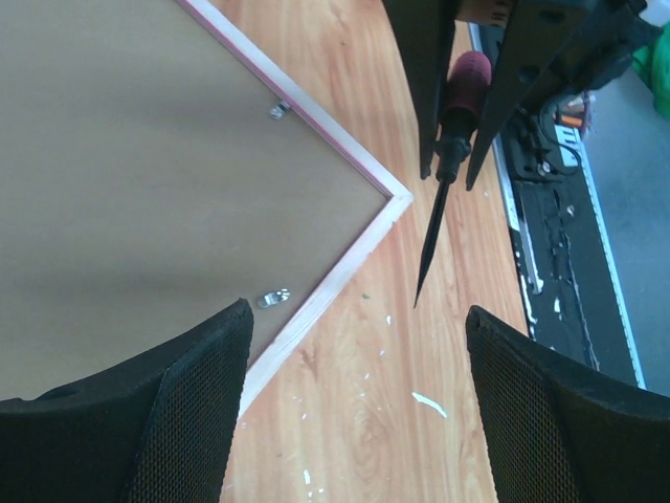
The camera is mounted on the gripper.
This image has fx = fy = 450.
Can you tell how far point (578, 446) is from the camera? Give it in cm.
7.0 cm
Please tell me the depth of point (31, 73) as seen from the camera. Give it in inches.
12.0 in
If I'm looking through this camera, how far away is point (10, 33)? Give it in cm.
31.5 cm
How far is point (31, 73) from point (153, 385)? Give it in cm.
30.9 cm
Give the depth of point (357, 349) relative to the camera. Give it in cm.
33.4 cm
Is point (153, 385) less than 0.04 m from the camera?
no
